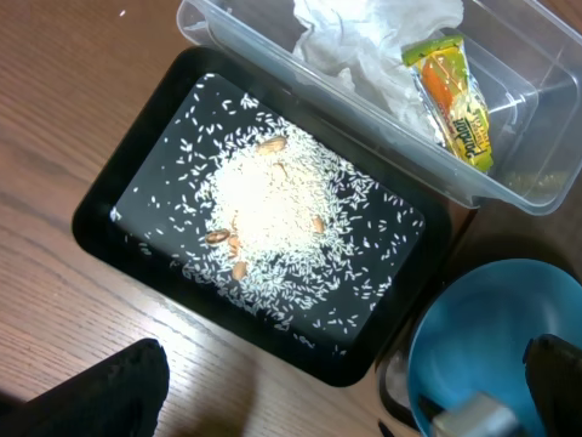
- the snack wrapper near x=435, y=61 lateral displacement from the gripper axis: 7.7 centimetres right
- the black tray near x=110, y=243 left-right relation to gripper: left
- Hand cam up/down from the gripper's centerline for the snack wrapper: up
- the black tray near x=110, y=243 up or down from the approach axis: down
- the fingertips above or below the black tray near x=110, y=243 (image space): below
